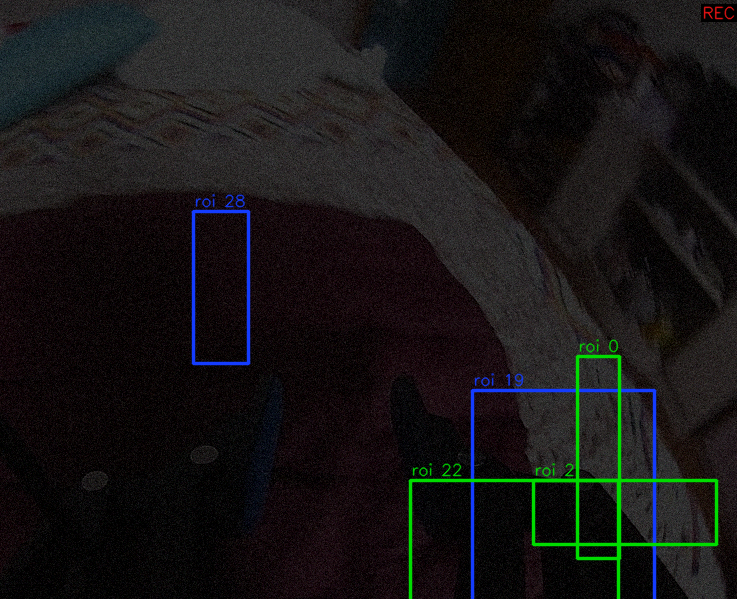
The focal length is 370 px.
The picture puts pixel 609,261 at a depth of 53.3in.
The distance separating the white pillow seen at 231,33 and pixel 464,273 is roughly 20.7in.
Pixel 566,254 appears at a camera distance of 60.8in.
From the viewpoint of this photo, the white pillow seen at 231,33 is 18.4in away.
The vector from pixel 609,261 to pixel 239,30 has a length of 61.1in.
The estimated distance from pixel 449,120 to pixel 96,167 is 97.7in.
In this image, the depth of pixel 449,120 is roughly 93.0in.
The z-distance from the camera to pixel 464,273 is 14.0in.
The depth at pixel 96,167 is 12.6in.
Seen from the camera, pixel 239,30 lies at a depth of 18.5in.
